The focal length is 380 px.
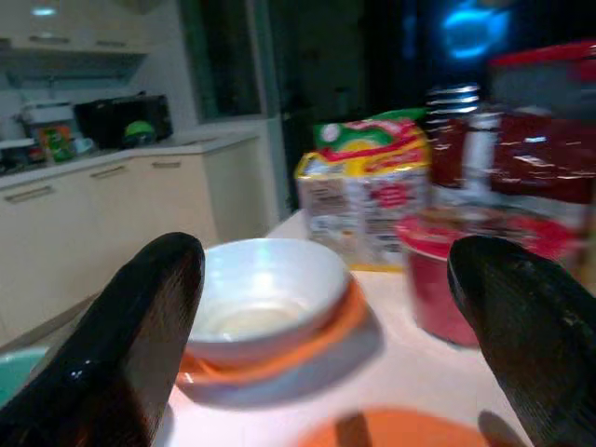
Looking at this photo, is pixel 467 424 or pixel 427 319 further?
pixel 427 319

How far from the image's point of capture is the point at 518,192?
0.33 metres

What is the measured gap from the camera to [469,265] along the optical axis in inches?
3.51

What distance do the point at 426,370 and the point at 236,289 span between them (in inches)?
6.93

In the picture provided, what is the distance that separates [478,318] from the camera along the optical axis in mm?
87

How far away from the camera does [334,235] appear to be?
0.43 metres

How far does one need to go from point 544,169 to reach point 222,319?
30.5 centimetres

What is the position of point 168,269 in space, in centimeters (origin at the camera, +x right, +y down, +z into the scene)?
(-2.7, 1.0, 7.7)

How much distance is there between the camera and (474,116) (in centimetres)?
34.8

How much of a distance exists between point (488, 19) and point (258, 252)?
0.37 meters

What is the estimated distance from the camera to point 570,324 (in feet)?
0.20

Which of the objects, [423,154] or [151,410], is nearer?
[151,410]

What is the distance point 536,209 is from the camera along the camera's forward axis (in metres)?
0.33

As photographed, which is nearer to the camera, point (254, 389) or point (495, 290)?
point (495, 290)

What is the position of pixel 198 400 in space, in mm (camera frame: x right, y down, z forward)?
(-72, 129, 270)

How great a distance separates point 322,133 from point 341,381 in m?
0.33

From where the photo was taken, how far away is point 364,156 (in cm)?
42.7

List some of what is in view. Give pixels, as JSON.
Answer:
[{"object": "red container", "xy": [445, 279]}]
